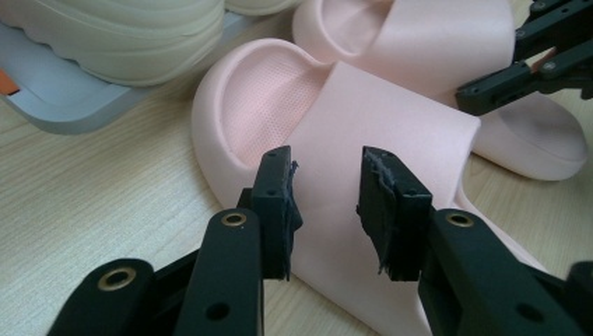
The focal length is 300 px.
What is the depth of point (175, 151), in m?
0.170
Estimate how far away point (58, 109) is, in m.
0.150
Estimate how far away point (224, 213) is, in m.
0.076
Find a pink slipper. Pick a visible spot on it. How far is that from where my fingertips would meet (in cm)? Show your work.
Where the fingertips would meet: at (323, 173), depth ≈ 11.2 cm
Pink slipper: at (277, 98), depth ≈ 18.3 cm
Ahead = object depth - fingertip depth = 18.3 - 11.2 = 7.1 cm
Right of the fingertips ≈ -2.1 cm
Down from the fingertips ≈ -4.4 cm
Distance = sqrt(ahead^2 + right^2 + down^2) = sqrt(7.1^2 + (-2.1)^2 + (-4.4)^2) = 8.6 cm
